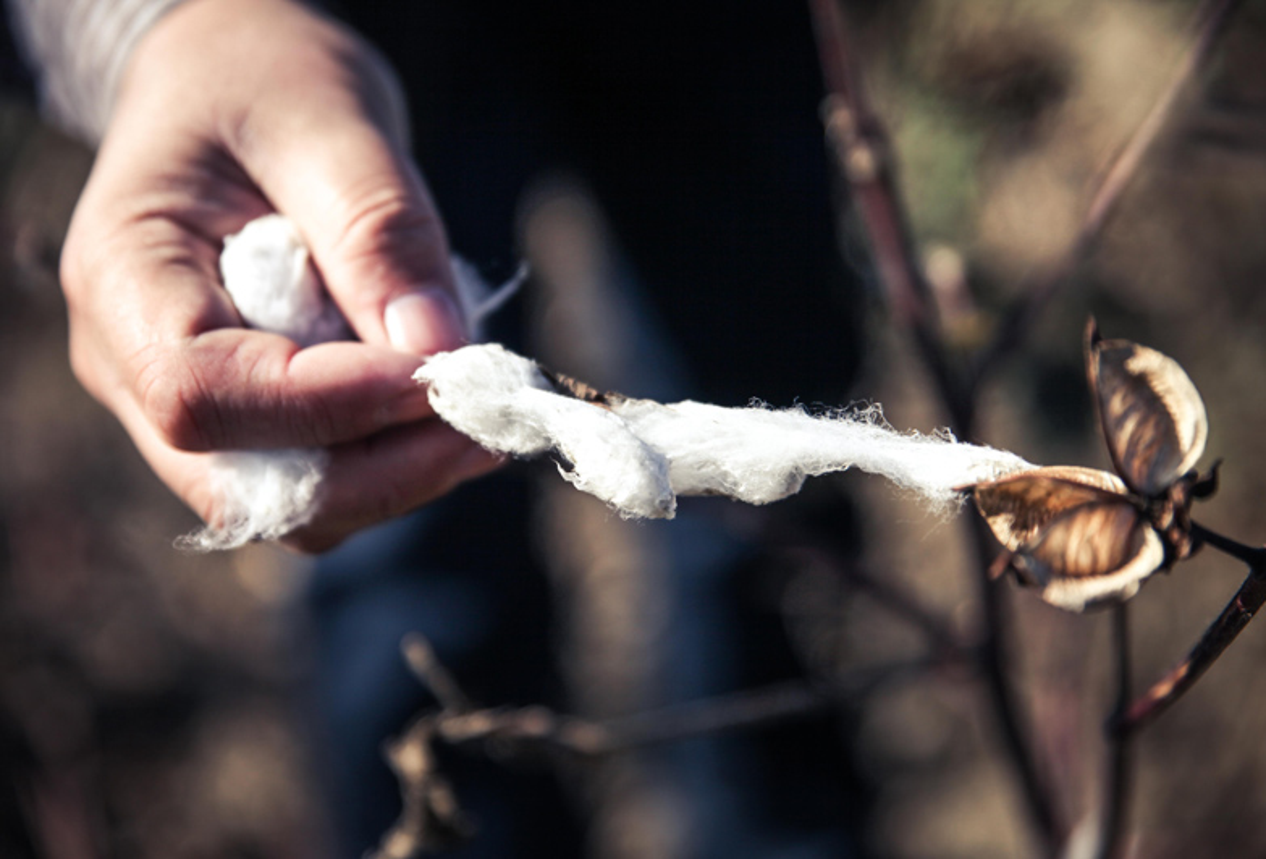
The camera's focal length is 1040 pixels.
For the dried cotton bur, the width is 5.0 cm.
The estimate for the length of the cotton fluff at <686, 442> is 12.9 cm.
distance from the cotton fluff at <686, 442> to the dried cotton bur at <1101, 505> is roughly 8.4 cm
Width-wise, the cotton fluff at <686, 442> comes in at 2.5 cm.
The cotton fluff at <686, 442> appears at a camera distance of 22.9 cm.
